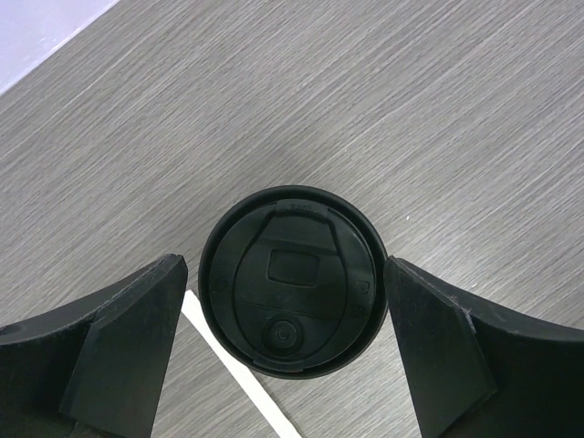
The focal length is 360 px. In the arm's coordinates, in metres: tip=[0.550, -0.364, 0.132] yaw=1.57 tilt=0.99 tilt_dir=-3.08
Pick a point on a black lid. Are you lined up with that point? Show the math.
Black lid: pixel (293, 294)
Going straight down, the gripper lands at: (285, 264)
Gap right in the picture: about 0.003 m
Gap up in the picture: about -0.013 m
Picture right, in the arm's axes = (cos(yaw), sin(yaw)) = (cos(1.57), sin(1.57)) = (0.001, 1.000)
Picture up, in the arm's axes = (-sin(yaw), cos(yaw)) = (-1.000, 0.001)
Move = gap right * picture right + gap up * picture up = 0.003 * (0.001, 1.000) + (-0.013) * (-1.000, 0.001) = (0.013, 0.003) m
Goal = tip + move = (0.550, -0.364) + (0.013, 0.003) = (0.563, -0.361) m
Distance to move = sqrt(0.013^2 + 0.003^2) = 0.013 m
Lined up (within 0.02 m)? 0.013 < 0.02, so yes
